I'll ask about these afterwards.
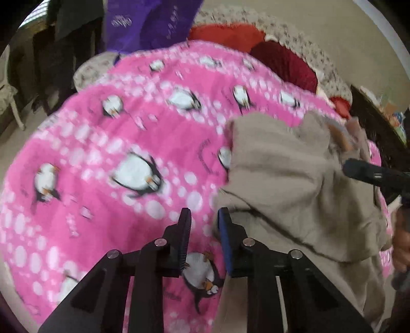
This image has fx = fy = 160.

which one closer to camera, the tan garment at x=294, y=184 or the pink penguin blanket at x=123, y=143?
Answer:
The tan garment.
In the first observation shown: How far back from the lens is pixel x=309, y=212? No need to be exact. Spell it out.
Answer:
Fourteen centimetres.
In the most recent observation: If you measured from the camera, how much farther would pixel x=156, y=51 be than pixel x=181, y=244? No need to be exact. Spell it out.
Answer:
Nineteen centimetres.
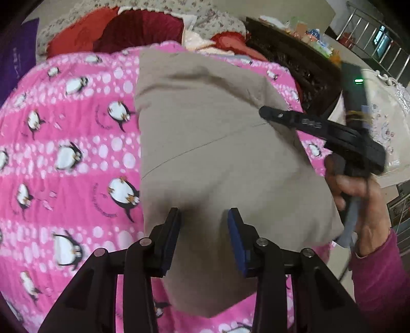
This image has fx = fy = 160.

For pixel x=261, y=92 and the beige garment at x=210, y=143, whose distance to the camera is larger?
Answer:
Pixel x=261, y=92.
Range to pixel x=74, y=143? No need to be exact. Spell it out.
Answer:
Eighteen centimetres.
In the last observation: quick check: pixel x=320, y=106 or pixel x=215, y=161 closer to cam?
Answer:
Pixel x=215, y=161.
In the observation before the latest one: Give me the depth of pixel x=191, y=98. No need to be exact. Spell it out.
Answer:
Twenty-two centimetres.
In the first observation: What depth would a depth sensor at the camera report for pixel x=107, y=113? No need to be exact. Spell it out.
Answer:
Seventeen centimetres.
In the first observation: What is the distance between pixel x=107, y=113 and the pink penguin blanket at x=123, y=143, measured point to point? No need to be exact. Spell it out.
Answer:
Six centimetres.
